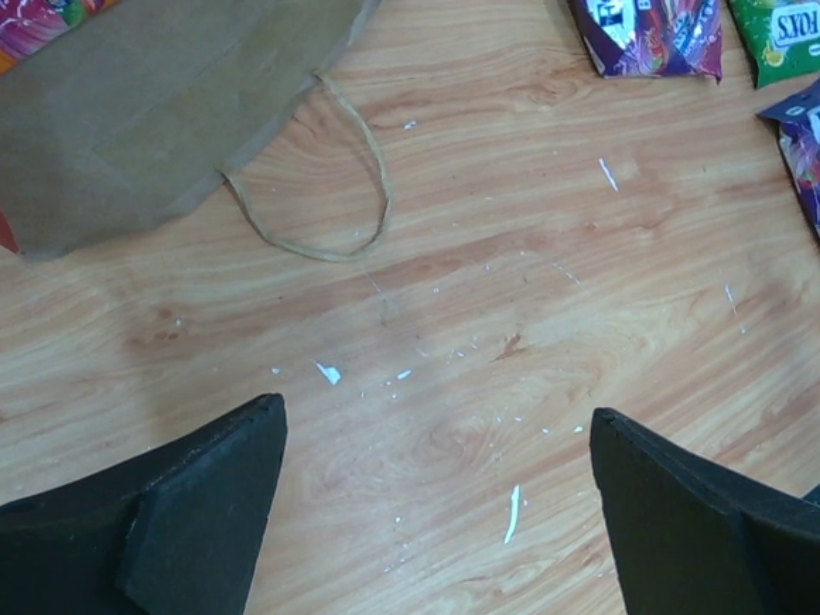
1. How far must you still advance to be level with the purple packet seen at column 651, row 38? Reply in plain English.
The purple packet seen at column 651, row 38: 361 millimetres.
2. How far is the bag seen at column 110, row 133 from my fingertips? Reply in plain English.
About 220 millimetres from the bag seen at column 110, row 133.
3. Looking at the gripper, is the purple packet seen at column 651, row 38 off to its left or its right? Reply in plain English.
Right, that's it.
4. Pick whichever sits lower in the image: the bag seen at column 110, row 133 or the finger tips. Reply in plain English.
In the image, the finger tips appear lower than the bag seen at column 110, row 133.
